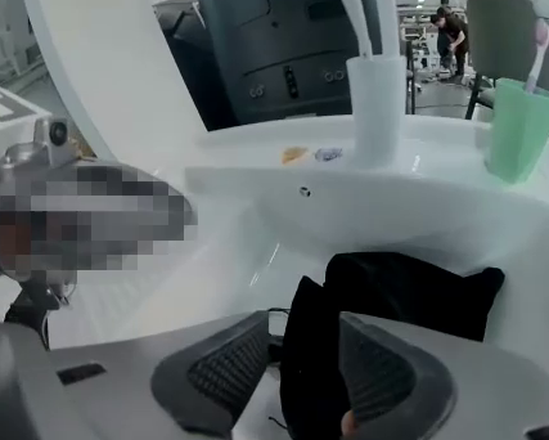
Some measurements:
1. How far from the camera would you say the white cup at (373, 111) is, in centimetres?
15.4 centimetres
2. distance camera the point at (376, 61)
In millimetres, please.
122 millimetres
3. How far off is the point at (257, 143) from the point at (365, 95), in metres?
0.229 metres
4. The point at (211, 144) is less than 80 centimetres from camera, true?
Yes
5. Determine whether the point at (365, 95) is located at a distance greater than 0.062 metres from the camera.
Yes
